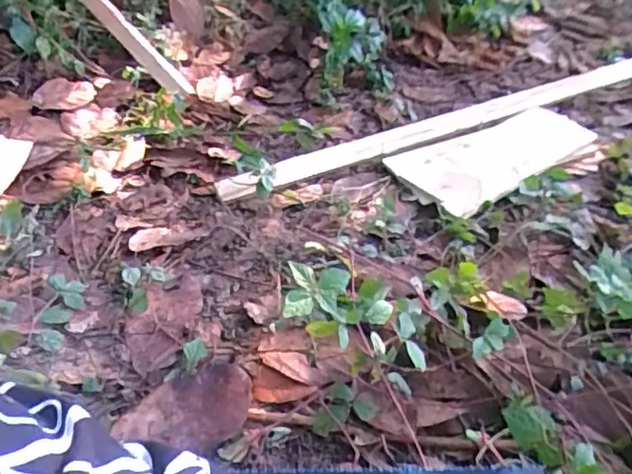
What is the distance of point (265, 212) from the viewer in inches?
32.65

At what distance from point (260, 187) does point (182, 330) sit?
25.6 cm

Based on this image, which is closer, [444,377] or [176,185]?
[444,377]

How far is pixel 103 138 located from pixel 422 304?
640 mm

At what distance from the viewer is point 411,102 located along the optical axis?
109.7cm

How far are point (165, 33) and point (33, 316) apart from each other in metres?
0.648

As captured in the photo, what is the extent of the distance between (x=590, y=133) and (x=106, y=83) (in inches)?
32.24

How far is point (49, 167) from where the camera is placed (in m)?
0.896

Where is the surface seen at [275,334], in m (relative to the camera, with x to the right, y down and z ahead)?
(-0.043, 0.105, 0.639)

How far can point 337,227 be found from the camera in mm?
826

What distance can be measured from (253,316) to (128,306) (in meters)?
0.144

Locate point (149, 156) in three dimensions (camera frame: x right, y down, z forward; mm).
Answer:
(-254, -123, 909)

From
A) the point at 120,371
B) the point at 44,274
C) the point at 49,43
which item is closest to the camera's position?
the point at 120,371

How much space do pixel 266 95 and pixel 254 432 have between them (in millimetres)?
712

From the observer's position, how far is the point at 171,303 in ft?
2.313

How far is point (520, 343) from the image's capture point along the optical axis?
0.607m

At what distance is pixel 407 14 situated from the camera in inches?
50.73

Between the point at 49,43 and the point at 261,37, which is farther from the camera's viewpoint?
the point at 261,37

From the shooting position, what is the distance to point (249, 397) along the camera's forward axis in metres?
0.589

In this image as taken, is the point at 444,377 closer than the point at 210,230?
Yes

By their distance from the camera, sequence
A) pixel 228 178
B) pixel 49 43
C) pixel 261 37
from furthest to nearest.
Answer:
pixel 261 37, pixel 49 43, pixel 228 178

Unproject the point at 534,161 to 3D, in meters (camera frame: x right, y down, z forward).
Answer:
(0.329, -0.114, 0.897)

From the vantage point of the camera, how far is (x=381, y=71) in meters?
1.154
